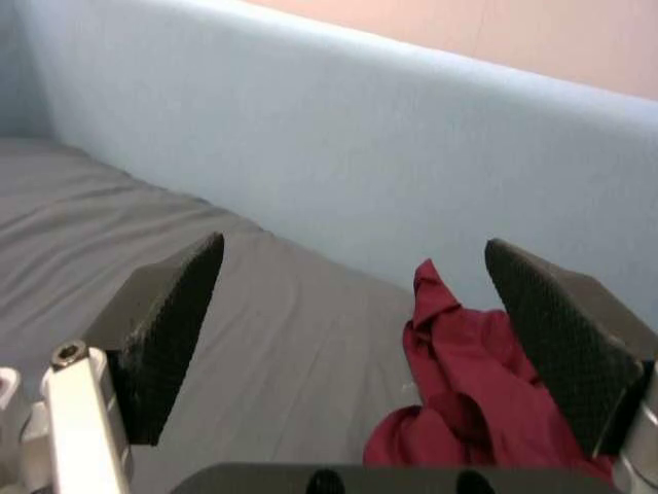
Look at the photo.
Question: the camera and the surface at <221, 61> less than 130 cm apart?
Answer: yep

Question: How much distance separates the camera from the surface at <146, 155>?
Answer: about 84.3 cm

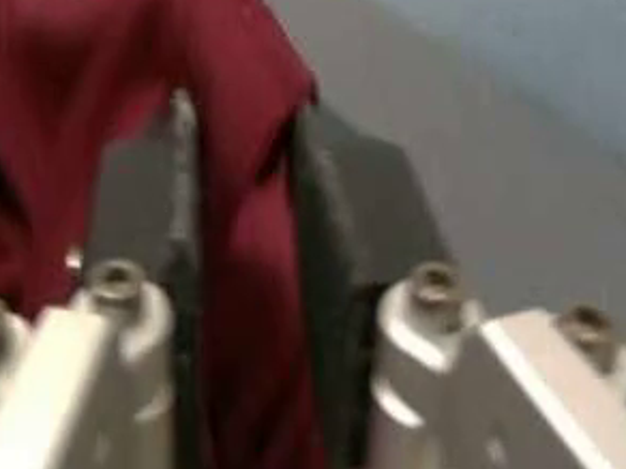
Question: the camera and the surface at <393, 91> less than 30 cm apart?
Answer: nope

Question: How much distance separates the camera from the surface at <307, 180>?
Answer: about 11.3 cm

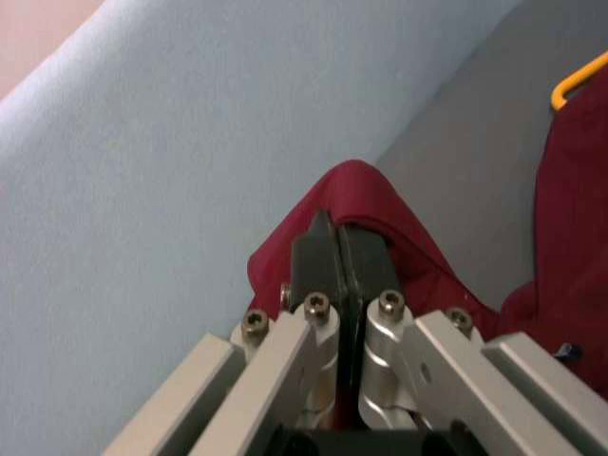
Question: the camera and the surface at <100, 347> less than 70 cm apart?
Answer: yep

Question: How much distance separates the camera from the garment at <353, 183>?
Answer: about 12.5 cm

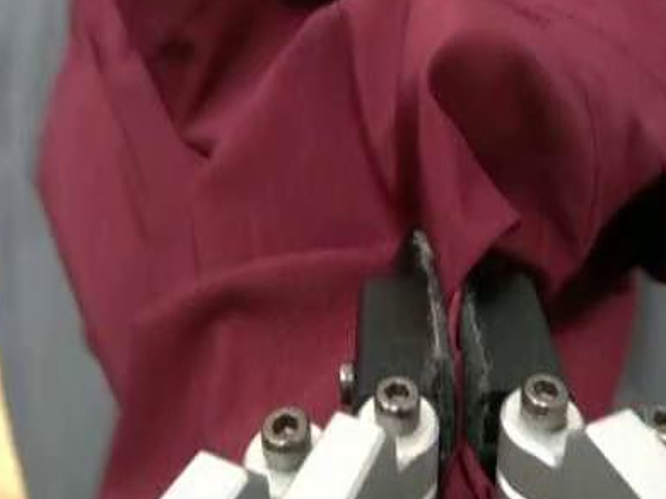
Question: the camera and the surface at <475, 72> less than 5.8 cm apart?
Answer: nope

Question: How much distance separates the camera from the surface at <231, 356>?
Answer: about 16.8 cm

